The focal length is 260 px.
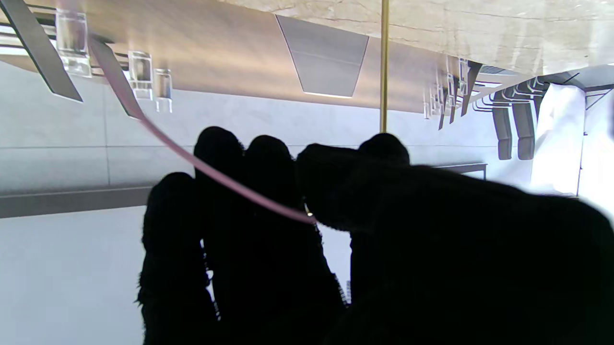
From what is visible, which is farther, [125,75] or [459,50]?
[459,50]

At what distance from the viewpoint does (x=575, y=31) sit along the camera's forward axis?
47.8cm

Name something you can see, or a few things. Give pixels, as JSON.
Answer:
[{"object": "cable", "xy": [216, 174]}]

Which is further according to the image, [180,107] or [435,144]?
[435,144]

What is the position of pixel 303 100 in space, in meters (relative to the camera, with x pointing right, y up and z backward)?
(-0.006, 0.141, -0.512)

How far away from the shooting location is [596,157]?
3.15 m

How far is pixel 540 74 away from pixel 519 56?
23.9cm

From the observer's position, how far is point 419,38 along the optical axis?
20.55 inches

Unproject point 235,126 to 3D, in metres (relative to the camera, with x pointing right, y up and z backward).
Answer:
(-0.123, 0.079, -0.454)

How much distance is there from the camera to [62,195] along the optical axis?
35.4 cm

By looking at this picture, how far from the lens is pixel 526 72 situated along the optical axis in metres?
0.74

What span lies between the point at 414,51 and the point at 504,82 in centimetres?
50.1

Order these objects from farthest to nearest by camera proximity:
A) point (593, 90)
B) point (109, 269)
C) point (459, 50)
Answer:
point (593, 90) > point (459, 50) > point (109, 269)

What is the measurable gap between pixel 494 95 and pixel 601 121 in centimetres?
372.1

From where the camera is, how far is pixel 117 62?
1.218ft

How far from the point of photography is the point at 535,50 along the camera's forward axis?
57.6cm

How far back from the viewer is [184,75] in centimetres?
41.0

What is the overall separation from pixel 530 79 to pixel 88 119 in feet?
4.35
